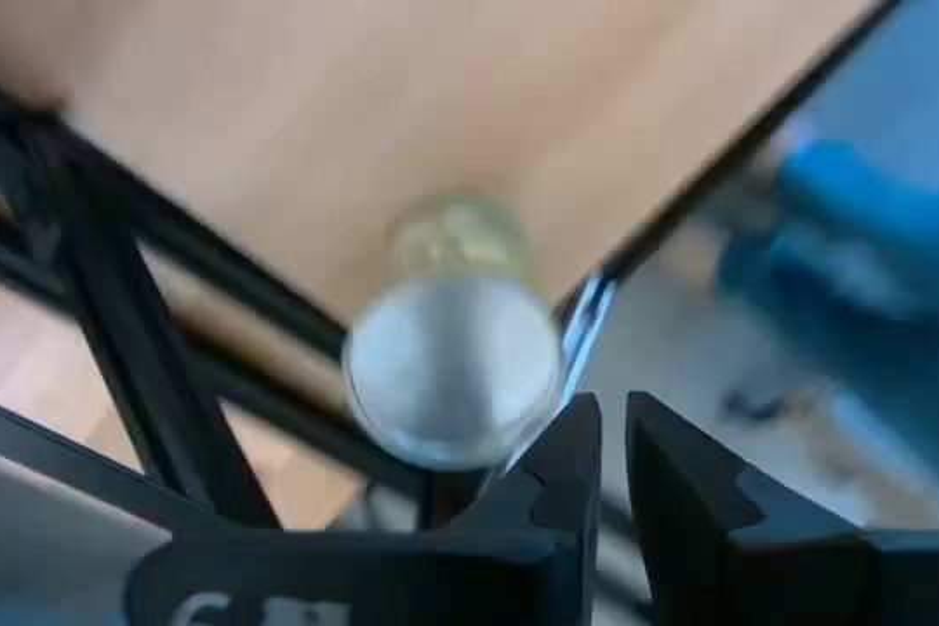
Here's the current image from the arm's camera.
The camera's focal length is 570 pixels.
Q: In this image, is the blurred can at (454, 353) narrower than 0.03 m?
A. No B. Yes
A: A
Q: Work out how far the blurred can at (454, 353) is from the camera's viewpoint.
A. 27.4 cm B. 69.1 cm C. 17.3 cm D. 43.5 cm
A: C
